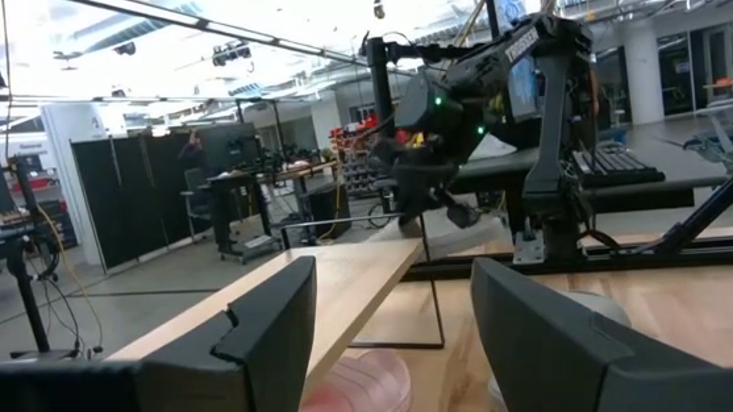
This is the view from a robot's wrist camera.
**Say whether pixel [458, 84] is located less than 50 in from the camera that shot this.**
yes

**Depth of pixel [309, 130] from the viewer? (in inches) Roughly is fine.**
193 in

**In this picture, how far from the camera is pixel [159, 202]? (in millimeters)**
4859 mm

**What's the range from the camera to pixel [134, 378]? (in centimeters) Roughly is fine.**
3 cm

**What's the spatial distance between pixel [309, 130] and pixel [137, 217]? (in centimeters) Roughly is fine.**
217 cm

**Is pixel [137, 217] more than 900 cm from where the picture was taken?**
no

